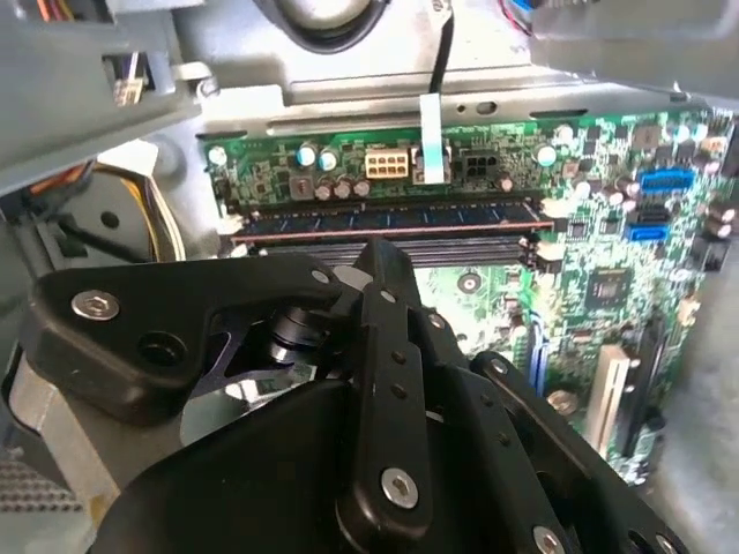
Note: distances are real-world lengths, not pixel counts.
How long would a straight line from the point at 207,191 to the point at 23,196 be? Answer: Around 7.9 cm.
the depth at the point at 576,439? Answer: Around 10.0 cm.
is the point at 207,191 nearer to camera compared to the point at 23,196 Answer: No.
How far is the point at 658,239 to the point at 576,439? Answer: Around 15.8 cm.
